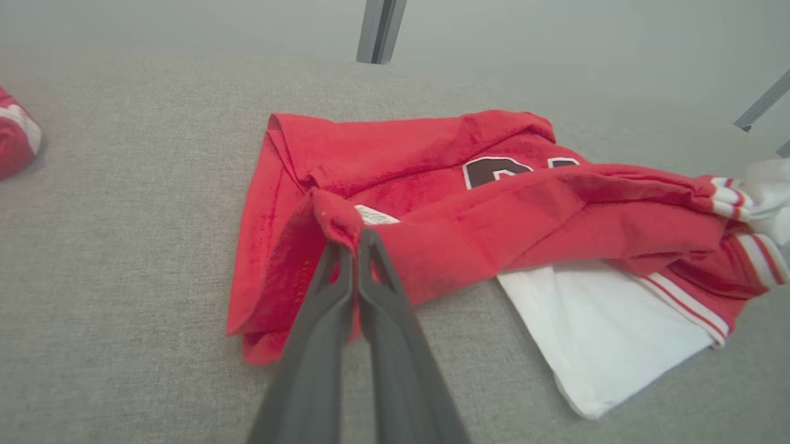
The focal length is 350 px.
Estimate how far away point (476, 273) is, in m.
0.166
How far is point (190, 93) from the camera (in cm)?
26.6
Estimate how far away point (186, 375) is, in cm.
13.9
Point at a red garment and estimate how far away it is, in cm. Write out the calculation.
Pixel: (489, 222)
Endpoints: (239, 240), (743, 214)
Size in pixels = sqrt((743 - 239)^2 + (240 - 214)^2) = 505 px
Actual size ≈ 27.2 cm
Distance from the camera = focal length * actual size / size in pixels = 350 * 27.2 / 505 = 18.9 cm
